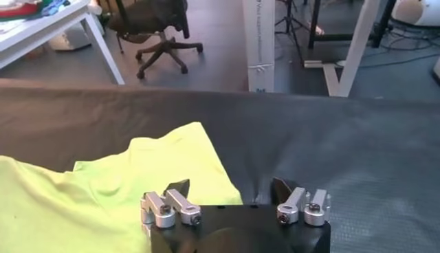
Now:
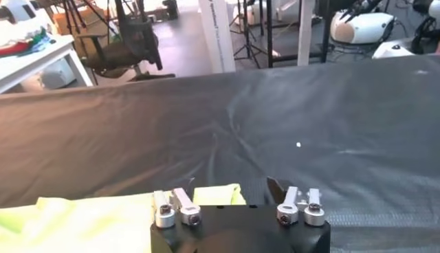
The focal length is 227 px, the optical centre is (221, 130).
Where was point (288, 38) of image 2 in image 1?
[336, 11]
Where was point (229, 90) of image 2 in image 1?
[279, 132]
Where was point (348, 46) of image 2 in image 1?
[411, 28]
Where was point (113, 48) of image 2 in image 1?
[137, 9]
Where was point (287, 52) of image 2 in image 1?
[333, 31]
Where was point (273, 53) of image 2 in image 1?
[317, 29]
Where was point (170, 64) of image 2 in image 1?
[198, 31]
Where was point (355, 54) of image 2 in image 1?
[418, 40]
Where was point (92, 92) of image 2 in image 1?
[92, 95]
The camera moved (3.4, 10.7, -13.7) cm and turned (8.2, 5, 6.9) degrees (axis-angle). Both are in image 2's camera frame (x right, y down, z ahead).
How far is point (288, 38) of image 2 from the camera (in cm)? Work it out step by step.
Same point in image 1: (336, 11)
Lens distortion: small
With the camera's turn undone = (336, 11) rotated by (-8.2, -5, -6.9) degrees = (294, 43)
Parallax in x = 294 - 288 = 6 px, too small to triangulate
Estimated depth ≈ 266.2 cm
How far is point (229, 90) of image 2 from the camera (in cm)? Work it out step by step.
Same point in image 1: (279, 132)
Lens distortion: small
With the camera's turn undone = (279, 132) rotated by (-8.2, -5, -6.9) degrees = (261, 159)
Parallax in y = 159 - 90 = 69 px
Pixels from centre = 159 - 130 = 29 px
Depth = (focal length · move down - pixels from centre · move ahead) / parallax = (227 · 10.7 - 29 · (-13.7)) / 69 = (2428.9 - (-397.3)) / 69 = 2826.2 / 69 = 41.0 cm
